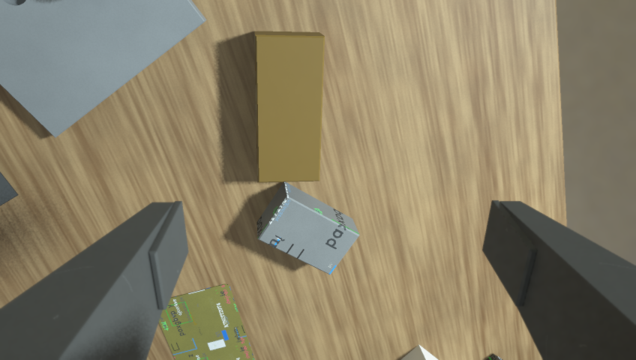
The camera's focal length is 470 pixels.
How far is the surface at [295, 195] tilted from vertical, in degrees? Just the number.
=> 0
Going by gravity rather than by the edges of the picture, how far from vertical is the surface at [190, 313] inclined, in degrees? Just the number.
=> 90
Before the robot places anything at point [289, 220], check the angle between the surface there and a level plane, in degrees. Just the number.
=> 0
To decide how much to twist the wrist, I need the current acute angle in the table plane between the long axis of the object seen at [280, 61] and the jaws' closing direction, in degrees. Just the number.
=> 89
